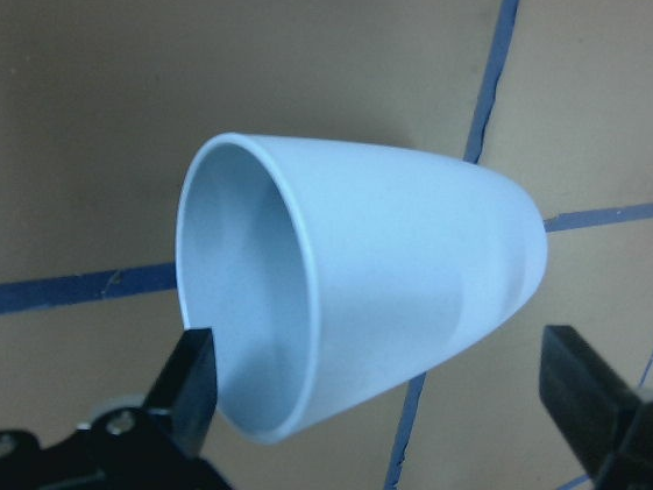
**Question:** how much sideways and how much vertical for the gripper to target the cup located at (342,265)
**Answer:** 0.4 inches to the left and 1.4 inches up

